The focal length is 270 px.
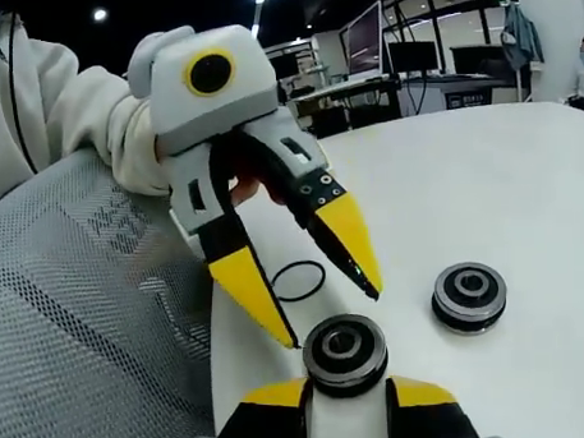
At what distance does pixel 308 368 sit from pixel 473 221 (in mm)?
176

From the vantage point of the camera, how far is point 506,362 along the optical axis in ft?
0.28

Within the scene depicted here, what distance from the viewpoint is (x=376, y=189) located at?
11.49 inches

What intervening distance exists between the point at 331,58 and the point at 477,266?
533.1cm

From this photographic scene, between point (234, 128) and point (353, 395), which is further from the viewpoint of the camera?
point (234, 128)

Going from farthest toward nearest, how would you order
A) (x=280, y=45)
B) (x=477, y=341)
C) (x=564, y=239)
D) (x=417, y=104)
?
1. (x=280, y=45)
2. (x=417, y=104)
3. (x=564, y=239)
4. (x=477, y=341)

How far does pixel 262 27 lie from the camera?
13.403 feet

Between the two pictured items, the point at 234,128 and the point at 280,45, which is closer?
the point at 234,128

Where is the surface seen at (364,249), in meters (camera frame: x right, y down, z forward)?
(0.032, 0.013, 0.114)

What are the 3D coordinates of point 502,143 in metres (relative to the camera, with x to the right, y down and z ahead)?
(0.320, -0.132, 0.319)

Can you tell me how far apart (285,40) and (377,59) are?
16.047ft

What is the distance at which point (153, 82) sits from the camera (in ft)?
0.39

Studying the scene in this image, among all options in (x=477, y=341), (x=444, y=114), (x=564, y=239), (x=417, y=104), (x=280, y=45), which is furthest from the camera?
(x=280, y=45)

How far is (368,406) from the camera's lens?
10.0cm

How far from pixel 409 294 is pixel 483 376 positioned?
0.07 metres

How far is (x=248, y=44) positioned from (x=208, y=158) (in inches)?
2.71

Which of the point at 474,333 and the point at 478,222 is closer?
the point at 474,333

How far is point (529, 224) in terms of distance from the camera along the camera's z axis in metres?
0.16

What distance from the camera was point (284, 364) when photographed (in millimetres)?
139

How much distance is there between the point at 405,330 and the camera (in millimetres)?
130

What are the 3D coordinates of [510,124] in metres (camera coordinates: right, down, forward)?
(0.439, -0.220, 0.406)

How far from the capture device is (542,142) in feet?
0.97

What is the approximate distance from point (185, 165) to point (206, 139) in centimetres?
2.0
